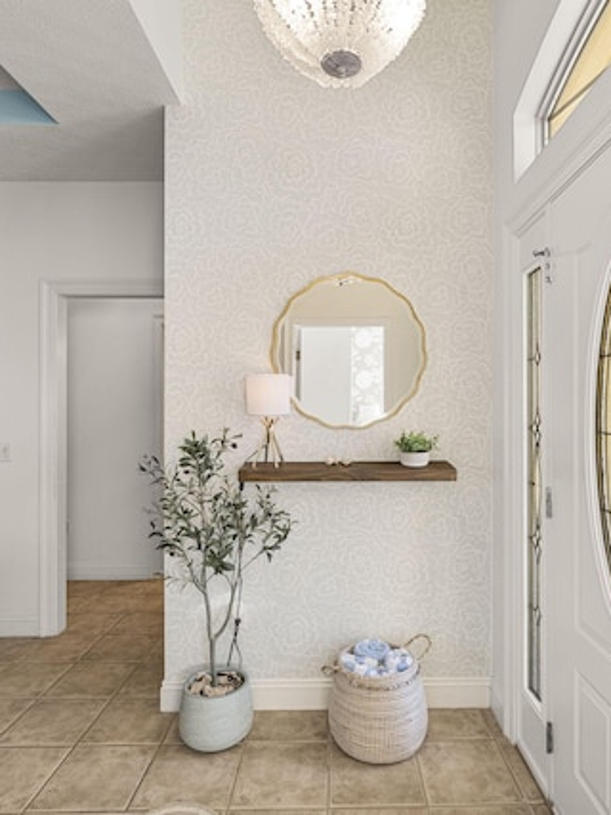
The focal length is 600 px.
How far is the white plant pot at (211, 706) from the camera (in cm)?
225.2
